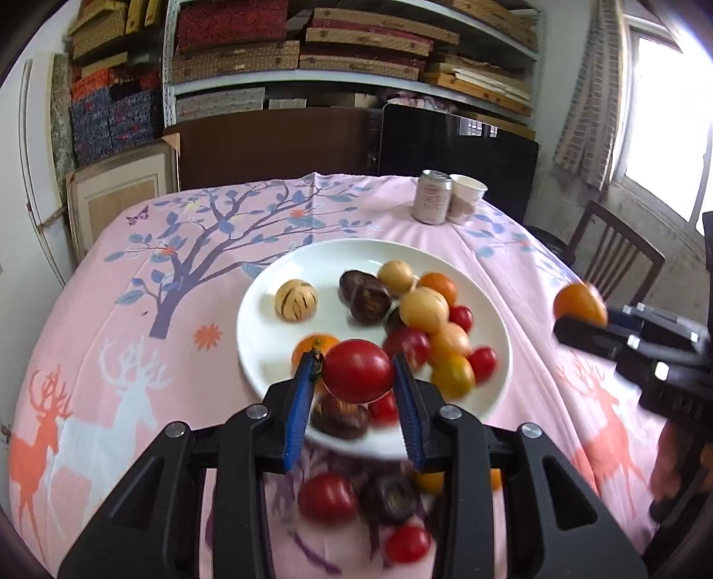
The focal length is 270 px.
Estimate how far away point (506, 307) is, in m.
0.317
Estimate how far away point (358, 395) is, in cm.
10.4
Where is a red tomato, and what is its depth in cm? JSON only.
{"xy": [358, 370], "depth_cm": 10.3}
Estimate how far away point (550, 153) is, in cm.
113.6
